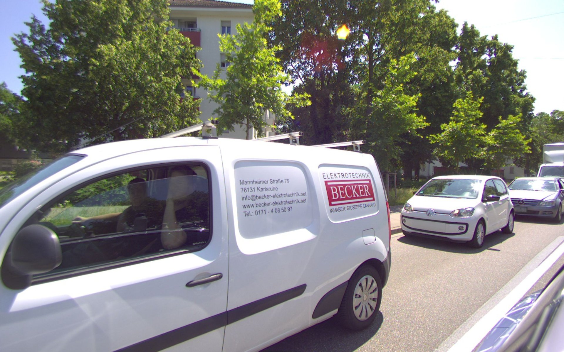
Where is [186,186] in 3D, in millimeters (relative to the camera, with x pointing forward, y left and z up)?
(1819, 572, -80)

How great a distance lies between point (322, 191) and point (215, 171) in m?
1.03

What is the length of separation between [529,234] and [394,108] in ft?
21.1

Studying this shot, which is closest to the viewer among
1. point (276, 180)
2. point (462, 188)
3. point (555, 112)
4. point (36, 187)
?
point (36, 187)

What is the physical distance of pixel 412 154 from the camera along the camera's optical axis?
2569 cm

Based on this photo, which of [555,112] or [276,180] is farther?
[555,112]

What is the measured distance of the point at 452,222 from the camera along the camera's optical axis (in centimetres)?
595

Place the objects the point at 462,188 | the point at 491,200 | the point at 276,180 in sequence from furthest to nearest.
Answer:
the point at 462,188
the point at 491,200
the point at 276,180

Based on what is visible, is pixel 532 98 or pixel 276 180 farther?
pixel 532 98

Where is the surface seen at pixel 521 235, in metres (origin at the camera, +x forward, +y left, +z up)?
(7.10, -5.93, -1.48)

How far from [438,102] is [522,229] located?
18267 mm

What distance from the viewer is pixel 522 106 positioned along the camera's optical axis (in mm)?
31684

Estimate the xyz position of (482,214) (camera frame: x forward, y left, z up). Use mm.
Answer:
(5951, -4166, -827)

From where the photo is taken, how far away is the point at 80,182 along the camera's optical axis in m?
1.48

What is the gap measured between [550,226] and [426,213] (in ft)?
16.7

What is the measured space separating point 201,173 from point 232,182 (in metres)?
0.26

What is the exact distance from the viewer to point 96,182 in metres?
1.54

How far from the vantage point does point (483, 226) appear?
594 cm

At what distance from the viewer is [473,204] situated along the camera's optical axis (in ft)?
19.7

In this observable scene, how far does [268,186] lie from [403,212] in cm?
559

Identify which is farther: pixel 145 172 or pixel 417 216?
pixel 417 216

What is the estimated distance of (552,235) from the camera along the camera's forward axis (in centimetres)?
714

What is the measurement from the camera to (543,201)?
9.40 metres
